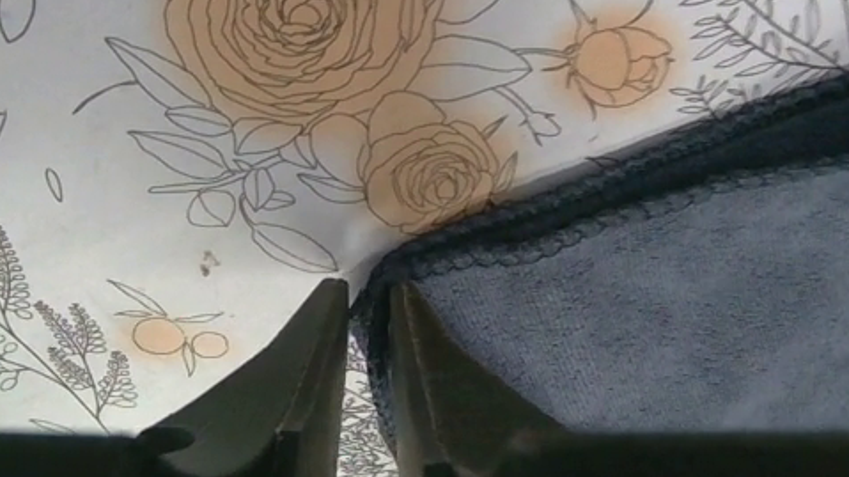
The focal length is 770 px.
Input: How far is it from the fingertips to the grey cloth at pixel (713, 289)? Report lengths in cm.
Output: 8.1 cm
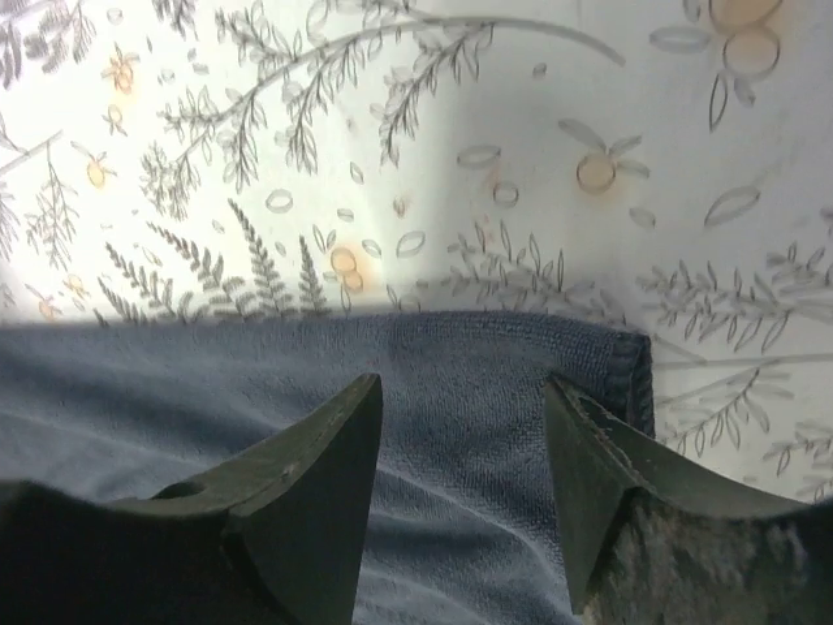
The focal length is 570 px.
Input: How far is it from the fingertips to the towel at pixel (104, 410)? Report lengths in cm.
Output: 20.5 cm
